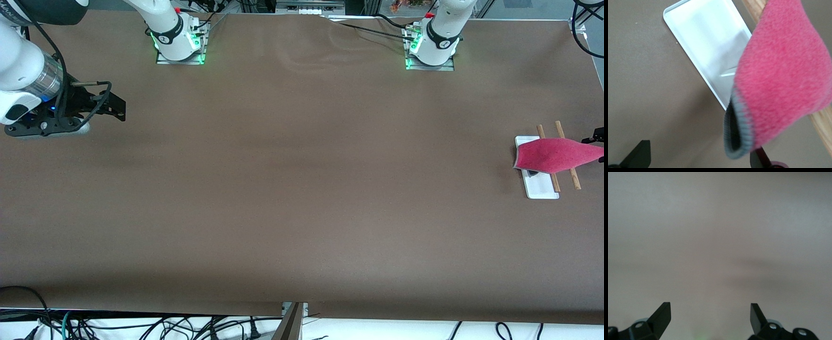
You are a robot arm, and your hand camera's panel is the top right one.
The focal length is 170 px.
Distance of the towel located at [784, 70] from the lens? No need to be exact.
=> Looks like 11 centimeters.
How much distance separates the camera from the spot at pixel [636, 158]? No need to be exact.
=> Roughly 12 centimeters from the viewpoint.
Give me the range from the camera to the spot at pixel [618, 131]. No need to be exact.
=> Looks like 20 centimeters.
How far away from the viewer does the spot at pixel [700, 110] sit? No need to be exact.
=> 24 centimeters from the camera.
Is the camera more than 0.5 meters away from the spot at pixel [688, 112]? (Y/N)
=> N
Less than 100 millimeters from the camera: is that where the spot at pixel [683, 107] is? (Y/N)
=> N
